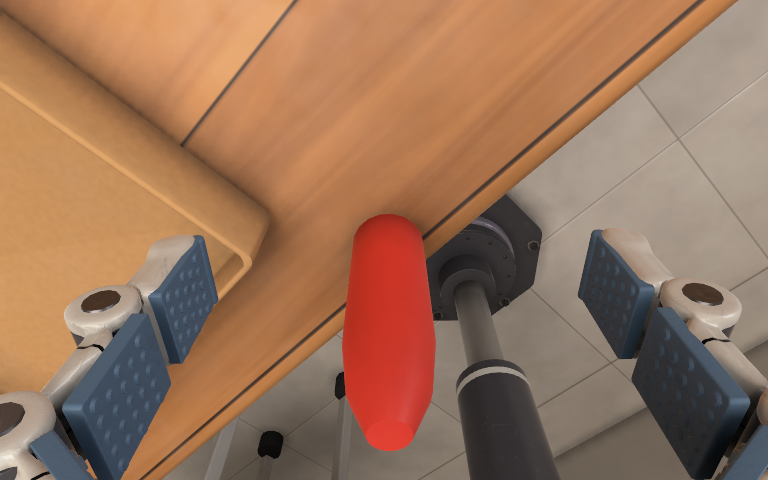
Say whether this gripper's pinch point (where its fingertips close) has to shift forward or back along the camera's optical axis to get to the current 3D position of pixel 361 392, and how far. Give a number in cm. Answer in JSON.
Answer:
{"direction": "forward", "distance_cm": 4.9}

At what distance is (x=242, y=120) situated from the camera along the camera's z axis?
0.264m

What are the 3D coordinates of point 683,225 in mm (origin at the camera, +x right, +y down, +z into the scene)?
(688, -33, 1114)

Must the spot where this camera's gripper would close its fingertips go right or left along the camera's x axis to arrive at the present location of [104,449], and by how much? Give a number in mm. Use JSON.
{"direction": "left", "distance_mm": 55}

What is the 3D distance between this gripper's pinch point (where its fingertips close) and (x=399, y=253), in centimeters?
11.6

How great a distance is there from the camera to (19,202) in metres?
0.285

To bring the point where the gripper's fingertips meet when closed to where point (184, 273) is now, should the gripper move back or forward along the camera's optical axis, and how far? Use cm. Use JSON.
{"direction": "back", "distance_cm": 1.9}

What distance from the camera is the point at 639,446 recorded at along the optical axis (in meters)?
1.364

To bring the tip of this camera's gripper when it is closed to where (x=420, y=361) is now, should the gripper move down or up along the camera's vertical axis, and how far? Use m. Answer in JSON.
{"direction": "down", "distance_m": 0.043}

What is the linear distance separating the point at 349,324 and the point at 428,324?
36 millimetres

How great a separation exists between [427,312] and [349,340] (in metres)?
0.040

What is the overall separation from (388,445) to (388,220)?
134mm

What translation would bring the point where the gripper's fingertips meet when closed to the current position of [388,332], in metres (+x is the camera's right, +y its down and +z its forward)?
(-0.002, 0.032, 0.064)

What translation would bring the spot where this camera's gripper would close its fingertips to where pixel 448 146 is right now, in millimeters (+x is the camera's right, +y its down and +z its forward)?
(32, -59, 131)

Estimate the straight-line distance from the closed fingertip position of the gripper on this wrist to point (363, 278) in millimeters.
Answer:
102

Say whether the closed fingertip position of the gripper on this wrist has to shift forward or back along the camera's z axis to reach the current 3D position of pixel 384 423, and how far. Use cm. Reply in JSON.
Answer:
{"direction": "forward", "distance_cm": 4.0}

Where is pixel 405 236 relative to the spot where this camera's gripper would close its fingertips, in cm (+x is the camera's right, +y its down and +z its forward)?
(0.8, -0.9, 13.3)

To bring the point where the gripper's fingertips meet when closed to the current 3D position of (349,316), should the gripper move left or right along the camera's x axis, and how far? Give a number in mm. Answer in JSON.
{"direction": "left", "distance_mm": 20}

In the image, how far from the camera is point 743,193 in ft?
3.521

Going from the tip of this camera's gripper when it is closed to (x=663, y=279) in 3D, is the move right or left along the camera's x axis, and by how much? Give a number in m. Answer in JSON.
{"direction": "right", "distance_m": 0.060}
